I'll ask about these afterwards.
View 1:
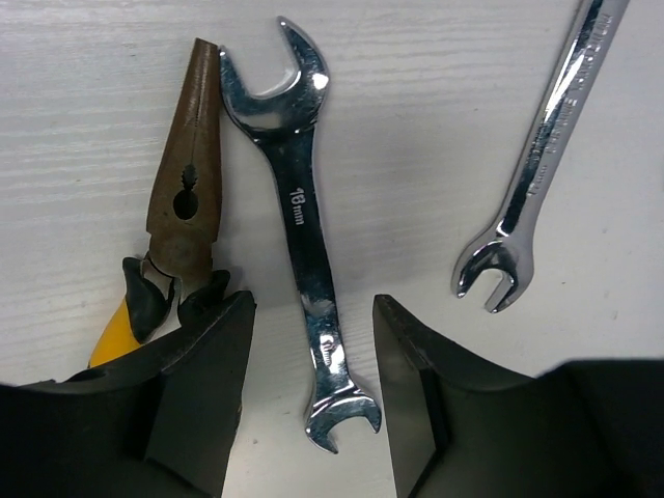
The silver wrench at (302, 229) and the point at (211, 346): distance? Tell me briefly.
Looks like 55 millimeters.

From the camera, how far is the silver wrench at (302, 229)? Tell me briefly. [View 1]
Roughly 140 millimeters from the viewpoint.

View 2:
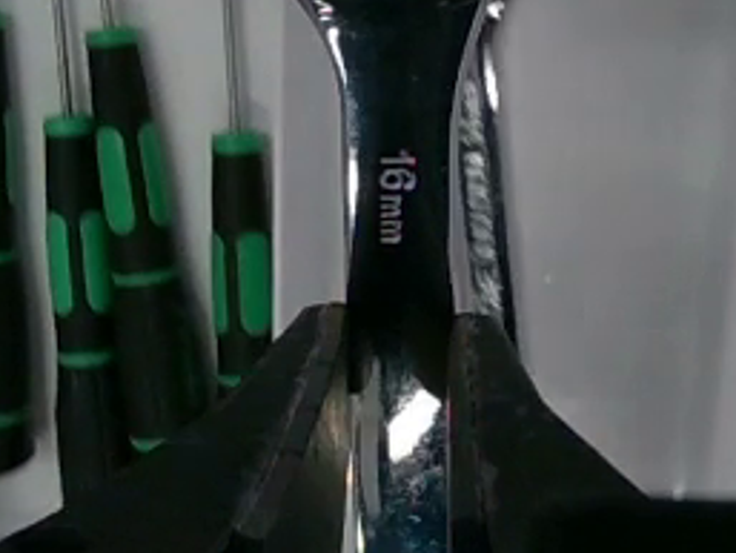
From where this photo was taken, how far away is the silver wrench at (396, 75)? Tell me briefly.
Approximately 132 millimeters.

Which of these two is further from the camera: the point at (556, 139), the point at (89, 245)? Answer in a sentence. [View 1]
It would be the point at (556, 139).

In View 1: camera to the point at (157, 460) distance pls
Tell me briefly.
Roughly 69 millimeters.

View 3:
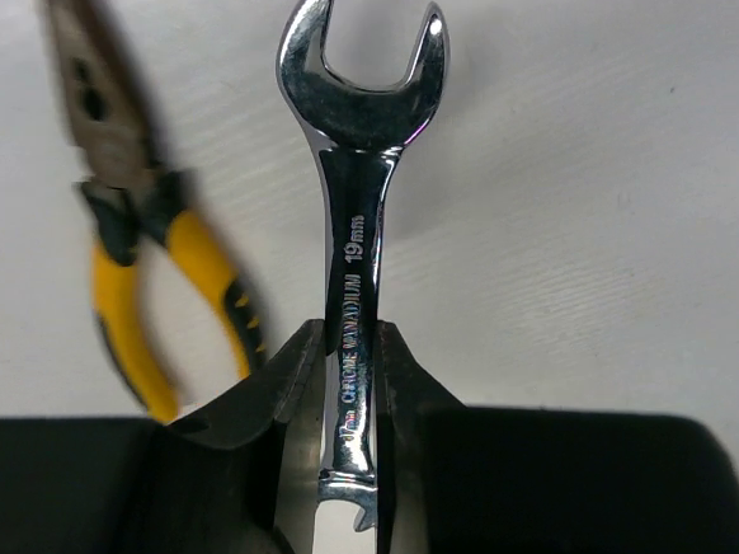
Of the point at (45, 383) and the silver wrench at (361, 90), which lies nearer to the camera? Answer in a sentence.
That would be the silver wrench at (361, 90).

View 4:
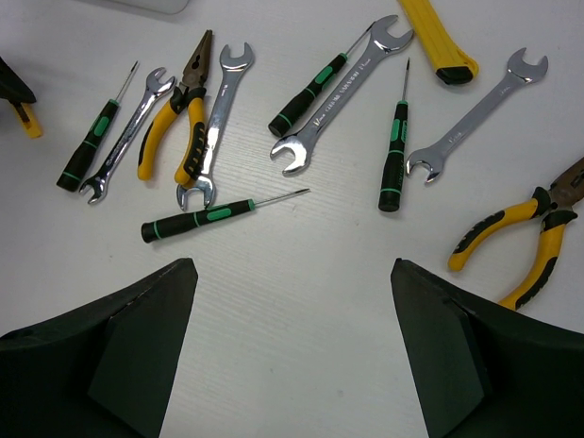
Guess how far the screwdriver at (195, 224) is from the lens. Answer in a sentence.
I'd estimate 312 millimeters.

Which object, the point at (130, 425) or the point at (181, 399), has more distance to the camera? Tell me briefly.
The point at (181, 399).

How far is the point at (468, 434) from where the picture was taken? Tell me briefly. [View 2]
100 millimeters from the camera.

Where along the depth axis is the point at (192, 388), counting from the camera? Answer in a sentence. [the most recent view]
The point at (192, 388) sits about 289 millimeters away.

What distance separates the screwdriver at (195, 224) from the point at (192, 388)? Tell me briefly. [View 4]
~130 millimeters

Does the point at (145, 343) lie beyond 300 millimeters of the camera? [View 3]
No

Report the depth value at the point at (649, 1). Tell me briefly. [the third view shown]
Roughly 137 millimeters.

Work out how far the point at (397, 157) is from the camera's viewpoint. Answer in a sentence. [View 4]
I'd say 299 millimeters.

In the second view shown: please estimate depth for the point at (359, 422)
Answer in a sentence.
I'd say 150 millimeters.

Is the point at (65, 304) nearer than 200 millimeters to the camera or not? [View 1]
Yes

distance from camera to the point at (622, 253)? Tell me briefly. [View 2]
Roughly 216 millimeters from the viewpoint.

